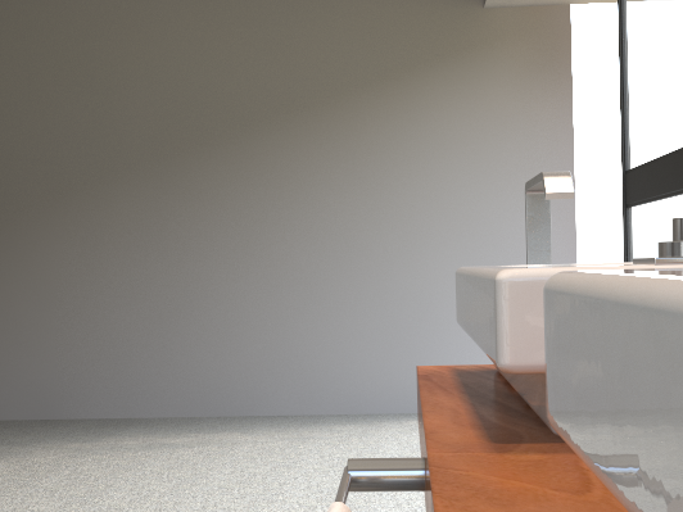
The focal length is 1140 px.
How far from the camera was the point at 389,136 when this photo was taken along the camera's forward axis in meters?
6.59

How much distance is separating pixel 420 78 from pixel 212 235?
1.51 metres

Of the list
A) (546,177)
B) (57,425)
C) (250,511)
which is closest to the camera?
(546,177)

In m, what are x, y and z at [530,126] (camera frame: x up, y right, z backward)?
(0.74, 1.08, -6.54)

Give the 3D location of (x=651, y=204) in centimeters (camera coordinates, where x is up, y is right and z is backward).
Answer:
(19, 115, -427)

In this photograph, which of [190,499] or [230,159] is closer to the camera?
[190,499]

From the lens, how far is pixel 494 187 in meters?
6.55

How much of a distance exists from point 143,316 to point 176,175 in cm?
85

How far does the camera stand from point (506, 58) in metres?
6.55

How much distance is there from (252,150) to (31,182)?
1.33 meters

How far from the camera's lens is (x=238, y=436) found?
5.81 metres

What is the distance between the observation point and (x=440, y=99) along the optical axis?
21.6ft

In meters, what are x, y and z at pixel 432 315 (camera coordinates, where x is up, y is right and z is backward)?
(-0.34, 0.52, -6.56)

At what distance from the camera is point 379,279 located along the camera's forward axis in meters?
6.59

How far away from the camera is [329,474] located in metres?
4.70

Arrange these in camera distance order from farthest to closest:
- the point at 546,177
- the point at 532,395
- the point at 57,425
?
the point at 57,425 > the point at 546,177 > the point at 532,395

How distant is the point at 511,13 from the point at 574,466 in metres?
5.96

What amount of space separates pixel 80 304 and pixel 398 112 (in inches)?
85.8

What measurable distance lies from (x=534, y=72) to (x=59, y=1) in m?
2.80

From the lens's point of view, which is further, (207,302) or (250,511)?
(207,302)

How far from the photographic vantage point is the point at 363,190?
260 inches

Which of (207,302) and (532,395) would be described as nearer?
(532,395)

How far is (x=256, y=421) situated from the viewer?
6.38 meters
